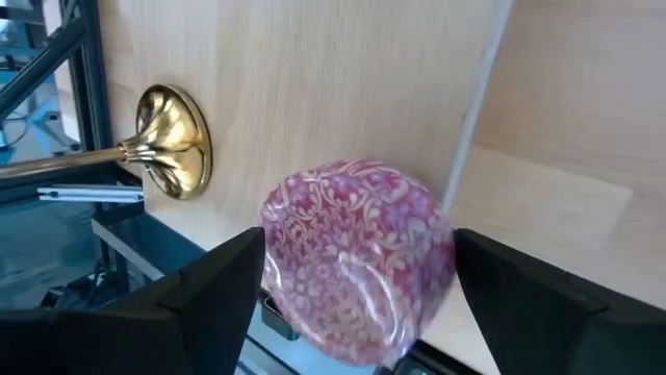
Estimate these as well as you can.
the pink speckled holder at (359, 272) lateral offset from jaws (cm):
left by 0.3
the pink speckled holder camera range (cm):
9.4
